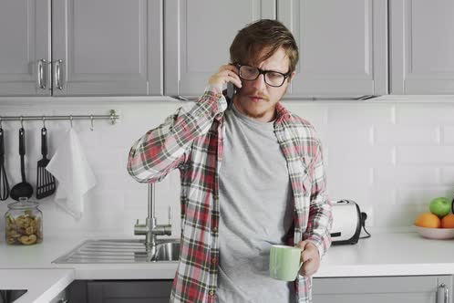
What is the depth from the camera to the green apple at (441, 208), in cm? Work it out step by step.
Edge pixels: (429, 207), (451, 207)
Real size across the line of sight ≈ 10.0 cm
Size in the image = 451 - 429 = 22 px
Focal length ≈ 570 px
Depth = focal length · real size / size in the image = 570 · 10.0 / 22 = 259.1 cm
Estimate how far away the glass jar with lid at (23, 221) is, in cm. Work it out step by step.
Edge pixels: (24, 197), (24, 245)
Real size across the line of sight ≈ 20.2 cm
Size in the image = 245 - 197 = 48 px
Depth = focal length · real size / size in the image = 570 · 20.2 / 48 = 239.9 cm
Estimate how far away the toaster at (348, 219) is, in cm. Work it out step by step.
Edge pixels: (347, 199), (347, 244)
Real size across the line of sight ≈ 18.5 cm
Size in the image = 244 - 199 = 45 px
Depth = focal length · real size / size in the image = 570 · 18.5 / 45 = 234.3 cm
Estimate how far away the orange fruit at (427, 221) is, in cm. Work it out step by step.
Edge pixels: (414, 220), (440, 221)
Real size across the line of sight ≈ 11.4 cm
Size in the image = √((440 - 414)² + (221 - 220)²) = 26 px
Depth = focal length · real size / size in the image = 570 · 11.4 / 26 = 249.9 cm
